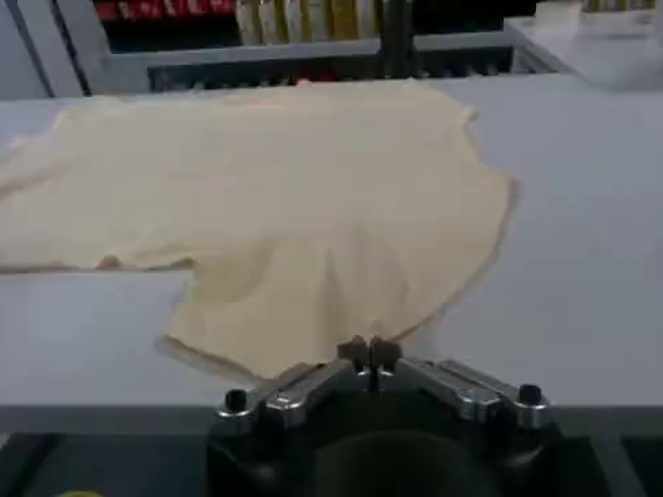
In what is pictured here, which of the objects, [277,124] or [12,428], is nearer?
[12,428]

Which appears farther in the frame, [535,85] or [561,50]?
[561,50]

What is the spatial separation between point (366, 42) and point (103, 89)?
86.5 cm

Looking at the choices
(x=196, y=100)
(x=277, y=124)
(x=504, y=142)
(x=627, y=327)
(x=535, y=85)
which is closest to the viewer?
(x=627, y=327)

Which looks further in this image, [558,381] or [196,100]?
[196,100]

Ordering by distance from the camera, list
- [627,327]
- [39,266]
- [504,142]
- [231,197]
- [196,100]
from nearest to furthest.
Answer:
[627,327] → [39,266] → [231,197] → [504,142] → [196,100]

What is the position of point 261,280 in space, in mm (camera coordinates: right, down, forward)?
(-47, 22, 308)

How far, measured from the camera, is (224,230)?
0.368 meters

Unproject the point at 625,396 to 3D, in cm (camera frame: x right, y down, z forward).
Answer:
(14.3, 7.2, 20.6)

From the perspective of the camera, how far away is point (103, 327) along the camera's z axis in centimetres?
28.6

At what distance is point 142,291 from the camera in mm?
313

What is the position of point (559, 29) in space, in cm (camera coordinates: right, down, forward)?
(51.2, -49.2, 97.5)

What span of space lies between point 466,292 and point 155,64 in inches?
57.38

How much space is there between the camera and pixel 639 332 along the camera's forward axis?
0.237 meters

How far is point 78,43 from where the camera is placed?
139.1 centimetres

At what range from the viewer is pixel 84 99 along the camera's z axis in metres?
0.746

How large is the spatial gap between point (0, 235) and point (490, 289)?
0.402 meters

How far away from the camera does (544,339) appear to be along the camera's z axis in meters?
0.240

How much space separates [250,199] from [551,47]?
732 millimetres

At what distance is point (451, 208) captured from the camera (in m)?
0.364

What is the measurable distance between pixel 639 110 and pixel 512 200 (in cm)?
29.4

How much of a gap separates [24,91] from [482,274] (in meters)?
2.575

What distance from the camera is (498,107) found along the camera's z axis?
560 millimetres
